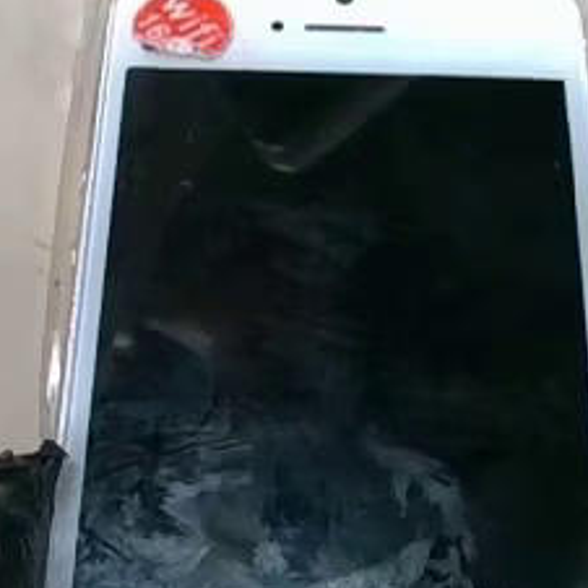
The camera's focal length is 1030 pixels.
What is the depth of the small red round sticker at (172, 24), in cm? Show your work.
Real span ≈ 1.1 cm
Edge pixels: (133, 24), (232, 24)
Span in pixels = 232 - 133 = 99 px
Depth = focal length × real span / span in pixels = 1030 × 1.1 / 99 = 11.4 cm
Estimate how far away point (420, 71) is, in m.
0.113
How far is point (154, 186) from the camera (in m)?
0.107
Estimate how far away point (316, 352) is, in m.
0.102
